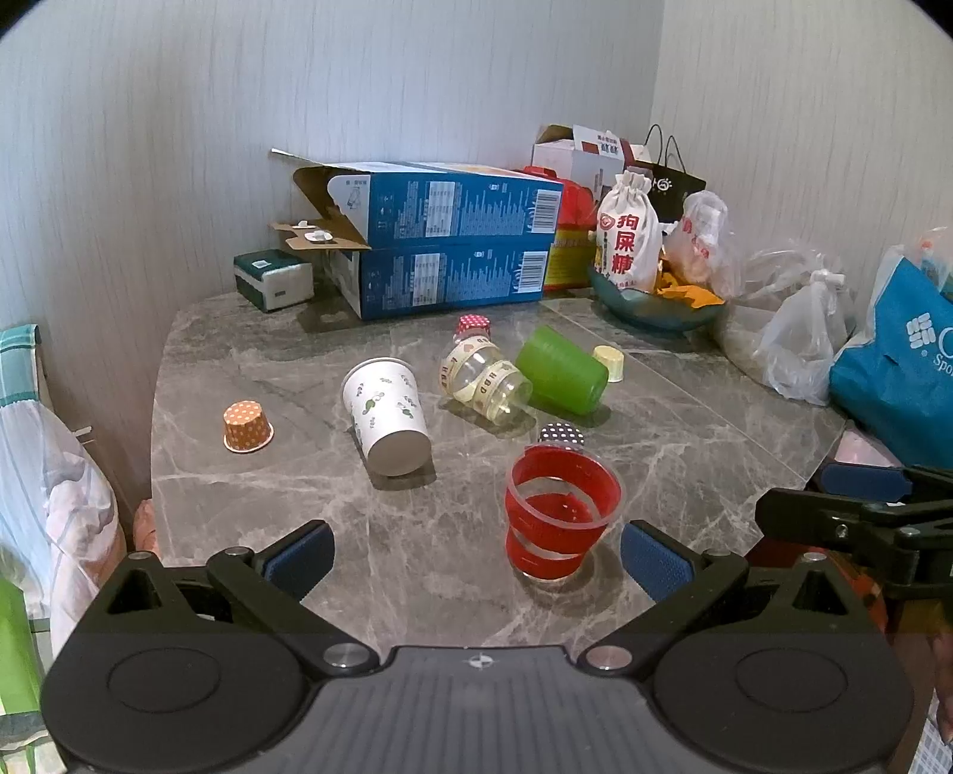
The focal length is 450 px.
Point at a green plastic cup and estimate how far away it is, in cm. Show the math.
Pixel: (564, 374)
Edges: (522, 348), (599, 400)
Size in pixels = sqrt((599 - 522)^2 + (400 - 348)^2) = 93 px
Physical size ≈ 9.3 cm
Depth = focal length * physical size / size in pixels = 450 * 9.3 / 93 = 45.0 cm
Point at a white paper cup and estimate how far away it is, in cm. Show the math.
Pixel: (379, 390)
Edges: (355, 428), (420, 404)
Size in pixels = sqrt((420 - 355)^2 + (428 - 404)^2) = 69 px
Physical size ≈ 5.5 cm
Depth = focal length * physical size / size in pixels = 450 * 5.5 / 69 = 35.9 cm
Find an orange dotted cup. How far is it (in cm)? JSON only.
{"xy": [249, 431], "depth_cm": 35.3}
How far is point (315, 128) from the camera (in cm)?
59.5
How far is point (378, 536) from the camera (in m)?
0.306
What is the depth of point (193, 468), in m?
0.332
